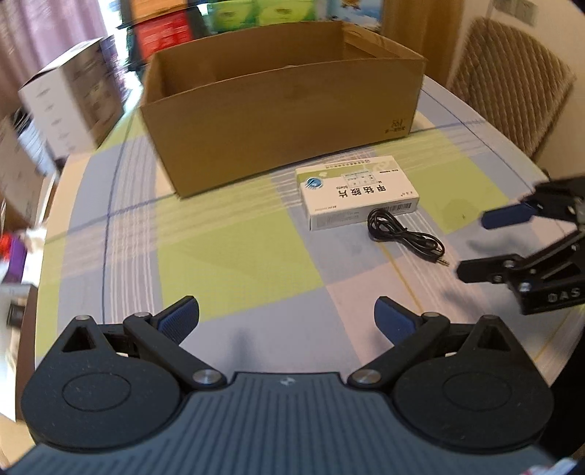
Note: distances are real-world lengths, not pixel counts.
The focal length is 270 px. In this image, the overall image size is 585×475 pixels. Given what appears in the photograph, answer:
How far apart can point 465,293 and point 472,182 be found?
17.6 cm

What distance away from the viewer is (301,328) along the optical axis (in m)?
0.215

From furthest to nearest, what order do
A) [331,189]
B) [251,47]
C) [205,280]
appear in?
1. [251,47]
2. [331,189]
3. [205,280]

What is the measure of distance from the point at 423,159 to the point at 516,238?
167 mm

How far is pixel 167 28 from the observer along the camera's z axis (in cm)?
37.7

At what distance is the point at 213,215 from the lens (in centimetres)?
29.2

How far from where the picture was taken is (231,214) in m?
0.291

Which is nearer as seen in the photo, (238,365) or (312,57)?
(238,365)

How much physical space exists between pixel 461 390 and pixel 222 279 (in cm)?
22.3

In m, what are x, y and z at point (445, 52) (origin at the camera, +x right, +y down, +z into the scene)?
(0.618, -0.704, 0.755)

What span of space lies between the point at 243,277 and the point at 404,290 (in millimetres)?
149

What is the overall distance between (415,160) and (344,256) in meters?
0.188

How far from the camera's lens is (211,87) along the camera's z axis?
0.699ft

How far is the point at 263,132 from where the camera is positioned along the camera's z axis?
27.6 centimetres

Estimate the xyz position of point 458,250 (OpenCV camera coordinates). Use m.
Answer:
(0.181, 0.019, 0.249)

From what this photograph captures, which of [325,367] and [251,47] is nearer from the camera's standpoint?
[325,367]

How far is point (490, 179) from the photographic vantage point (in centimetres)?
31.1

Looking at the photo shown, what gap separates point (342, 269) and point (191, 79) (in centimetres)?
37.3

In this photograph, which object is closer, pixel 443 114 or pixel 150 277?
pixel 150 277

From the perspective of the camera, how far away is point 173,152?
0.252m

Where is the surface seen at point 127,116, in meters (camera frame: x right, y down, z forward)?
(-0.325, -0.236, 0.450)

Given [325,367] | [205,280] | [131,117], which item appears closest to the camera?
[325,367]

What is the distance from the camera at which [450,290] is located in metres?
0.223
